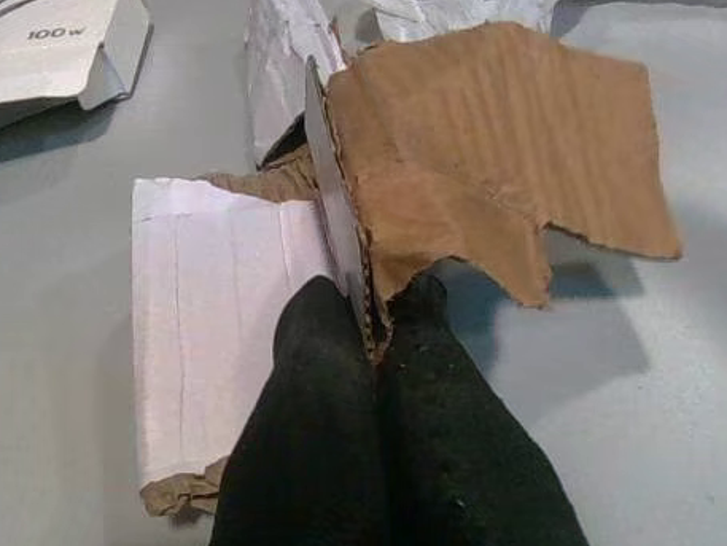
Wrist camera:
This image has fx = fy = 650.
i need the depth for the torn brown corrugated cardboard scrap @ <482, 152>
114 millimeters.

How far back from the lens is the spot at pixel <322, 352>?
74 millimeters.

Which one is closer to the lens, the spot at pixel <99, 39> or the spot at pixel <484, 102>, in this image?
The spot at pixel <484, 102>.

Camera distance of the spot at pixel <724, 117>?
157 millimeters.

